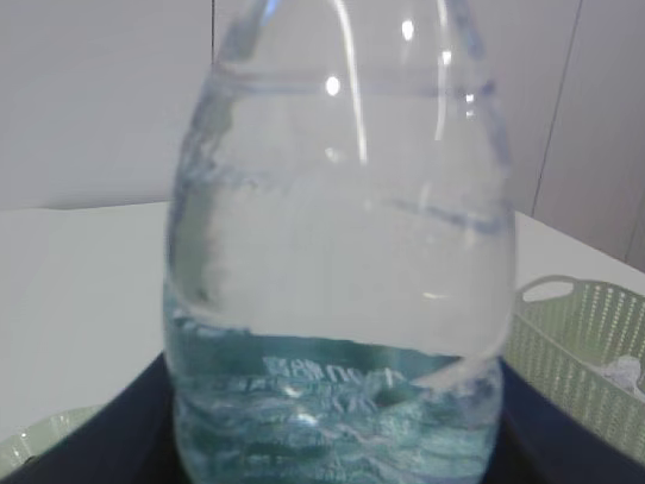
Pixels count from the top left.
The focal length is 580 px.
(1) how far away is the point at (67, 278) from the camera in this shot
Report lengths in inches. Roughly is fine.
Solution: Roughly 29 in from the viewpoint.
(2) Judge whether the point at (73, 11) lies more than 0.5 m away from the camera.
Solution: yes
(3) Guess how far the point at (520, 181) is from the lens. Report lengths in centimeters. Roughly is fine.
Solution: Approximately 130 cm.
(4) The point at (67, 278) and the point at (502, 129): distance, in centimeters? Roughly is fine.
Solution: Approximately 84 cm.
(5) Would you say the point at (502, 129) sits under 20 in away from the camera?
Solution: no
